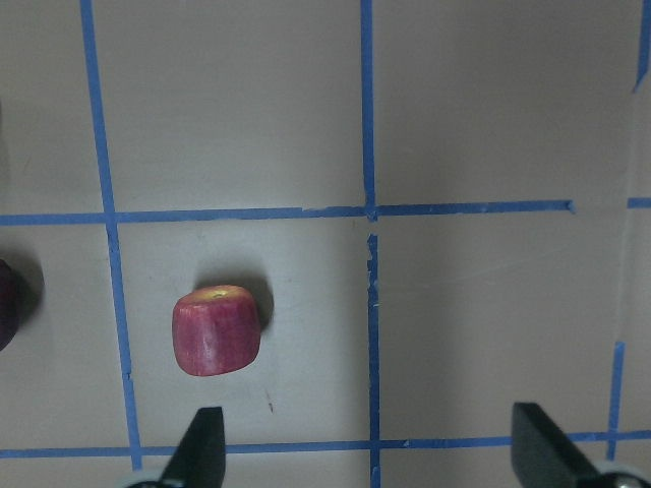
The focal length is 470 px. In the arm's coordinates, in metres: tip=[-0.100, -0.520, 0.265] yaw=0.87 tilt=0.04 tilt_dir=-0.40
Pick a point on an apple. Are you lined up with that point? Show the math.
Apple: at (216, 322)
Going straight down, the gripper lands at: (339, 260)
Gap right in the image ≈ -0.103 m
Gap up in the image ≈ -0.037 m
Image right, in the arm's axes = (cos(yaw), sin(yaw)) = (cos(0.87), sin(0.87)) = (0.645, 0.764)
Image up, in the arm's axes = (-sin(yaw), cos(yaw)) = (-0.764, 0.645)
Move = gap right * image right + gap up * image up = -0.103 * (0.645, 0.764) + (-0.037) * (-0.764, 0.645) = (-0.038, -0.103) m
New position = tip + move = (-0.100, -0.520) + (-0.038, -0.103) = (-0.138, -0.623) m
Distance to move = sqrt((-0.038)^2 + (-0.103)^2) = 0.110 m
Lined up (within 0.02 m)? 0.110 >= 0.02, so no
